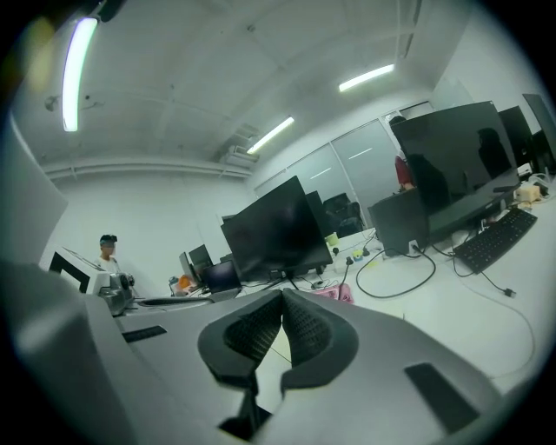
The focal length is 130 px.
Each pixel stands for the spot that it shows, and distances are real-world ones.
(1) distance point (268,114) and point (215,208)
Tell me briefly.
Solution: 2.77 metres
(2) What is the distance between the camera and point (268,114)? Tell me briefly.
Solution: Around 2.79 metres.
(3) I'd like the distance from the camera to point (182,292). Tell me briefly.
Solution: Somewhere near 0.90 metres.
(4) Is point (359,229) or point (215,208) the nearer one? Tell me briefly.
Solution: It looks like point (359,229) is nearer.
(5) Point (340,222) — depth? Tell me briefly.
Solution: Maybe 1.55 metres.
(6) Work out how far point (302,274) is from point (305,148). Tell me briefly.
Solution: About 3.36 metres apart.
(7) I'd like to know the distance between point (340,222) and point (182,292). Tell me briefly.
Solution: I'd say 1.82 metres.
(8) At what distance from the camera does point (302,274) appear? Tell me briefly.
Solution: About 0.73 metres.
